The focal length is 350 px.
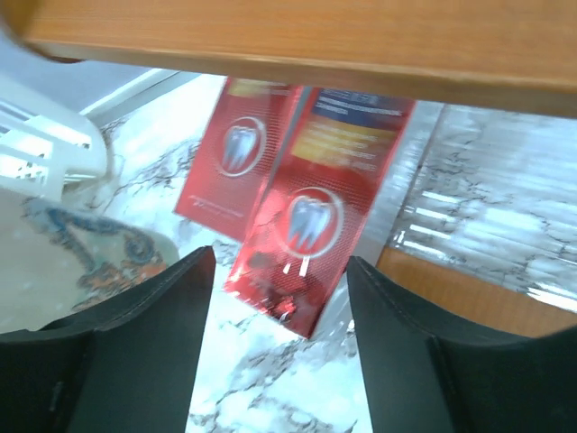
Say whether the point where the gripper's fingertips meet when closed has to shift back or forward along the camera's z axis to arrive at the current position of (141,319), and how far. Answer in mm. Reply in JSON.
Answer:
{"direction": "back", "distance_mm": 61}

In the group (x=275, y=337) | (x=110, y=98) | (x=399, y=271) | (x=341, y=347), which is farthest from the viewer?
(x=110, y=98)

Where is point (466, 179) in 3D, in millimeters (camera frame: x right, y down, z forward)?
(98, -23, 196)

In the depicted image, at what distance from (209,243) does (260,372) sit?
10.3cm

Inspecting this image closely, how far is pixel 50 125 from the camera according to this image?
304 millimetres

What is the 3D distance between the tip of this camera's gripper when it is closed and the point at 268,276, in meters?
0.023

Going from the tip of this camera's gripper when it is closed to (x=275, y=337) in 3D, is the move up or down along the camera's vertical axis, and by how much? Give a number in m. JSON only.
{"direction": "down", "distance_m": 0.059}

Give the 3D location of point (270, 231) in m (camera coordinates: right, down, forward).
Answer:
(-0.010, 0.005, 0.175)

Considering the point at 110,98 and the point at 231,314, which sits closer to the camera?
the point at 231,314

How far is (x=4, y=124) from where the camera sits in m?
0.269

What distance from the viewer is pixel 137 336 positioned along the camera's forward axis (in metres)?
0.086

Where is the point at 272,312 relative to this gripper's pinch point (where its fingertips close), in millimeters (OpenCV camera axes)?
(-2, 24, 16)

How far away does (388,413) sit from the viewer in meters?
0.099

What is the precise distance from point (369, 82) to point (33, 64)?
0.389 m

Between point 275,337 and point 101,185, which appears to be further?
point 101,185

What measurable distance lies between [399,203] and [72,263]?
0.638ft

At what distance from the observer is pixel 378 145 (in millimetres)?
158

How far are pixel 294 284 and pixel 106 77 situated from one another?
13.24 inches

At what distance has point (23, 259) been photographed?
18.0 cm

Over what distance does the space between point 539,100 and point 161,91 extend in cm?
35.5

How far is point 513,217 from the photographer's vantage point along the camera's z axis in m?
0.182

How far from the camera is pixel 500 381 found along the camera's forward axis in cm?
5.0

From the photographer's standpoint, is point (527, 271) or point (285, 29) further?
point (527, 271)

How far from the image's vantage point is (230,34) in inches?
3.14

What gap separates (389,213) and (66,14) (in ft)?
0.570

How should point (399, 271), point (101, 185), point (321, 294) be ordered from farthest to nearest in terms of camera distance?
point (101, 185)
point (399, 271)
point (321, 294)

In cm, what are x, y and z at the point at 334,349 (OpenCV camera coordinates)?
(2.7, 7.8, 21.4)
